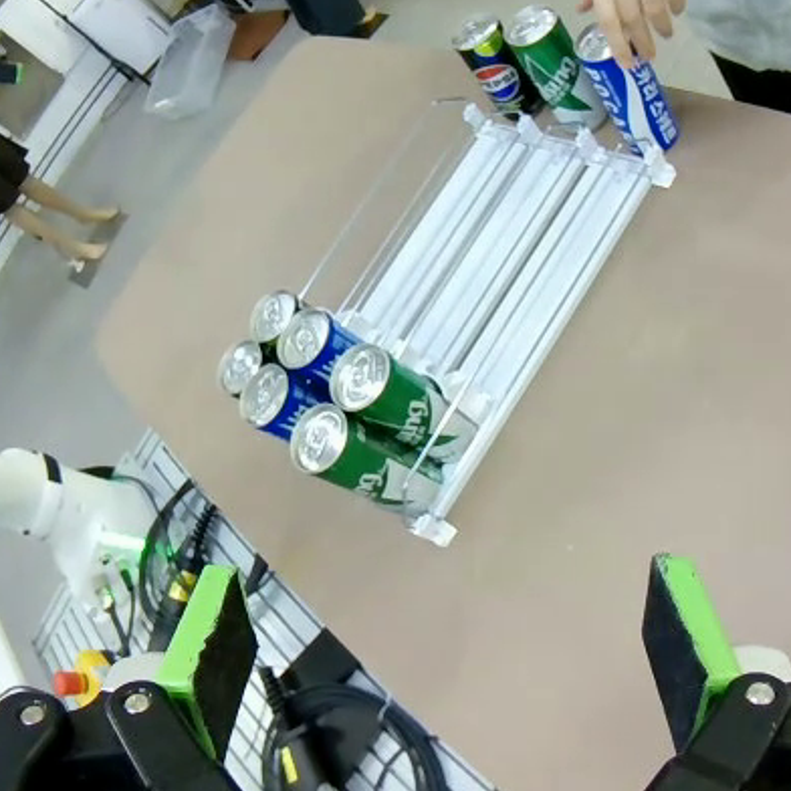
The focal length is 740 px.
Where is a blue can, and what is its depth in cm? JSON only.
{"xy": [311, 342], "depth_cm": 55.5}
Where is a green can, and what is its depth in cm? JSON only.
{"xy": [402, 402], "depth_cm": 51.8}
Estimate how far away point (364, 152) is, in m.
0.862
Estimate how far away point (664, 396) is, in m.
0.543
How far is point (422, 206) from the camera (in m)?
0.766
